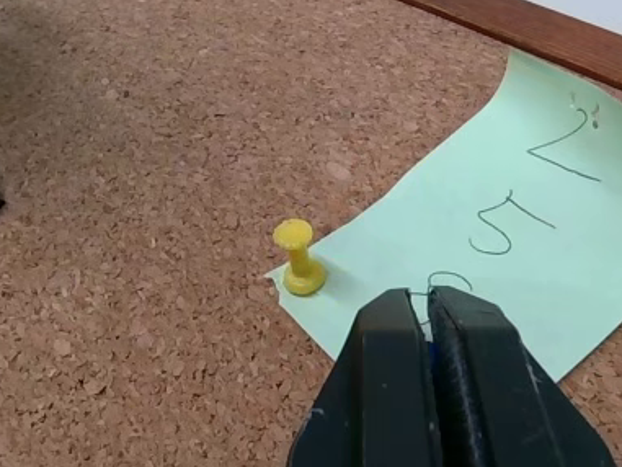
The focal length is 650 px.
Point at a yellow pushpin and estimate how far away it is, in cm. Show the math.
Pixel: (301, 258)
Endpoints: (291, 220), (308, 295)
Size in pixels = √((308 - 291)² + (295 - 220)²) = 77 px
Actual size ≈ 1.4 cm
Depth = focal length × actual size / size in pixels = 650 × 1.4 / 77 = 11.8 cm
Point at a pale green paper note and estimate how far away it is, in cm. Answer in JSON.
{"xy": [560, 227], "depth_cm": 12.2}
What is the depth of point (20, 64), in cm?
17.4
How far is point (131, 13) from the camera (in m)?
0.187
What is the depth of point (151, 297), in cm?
11.9
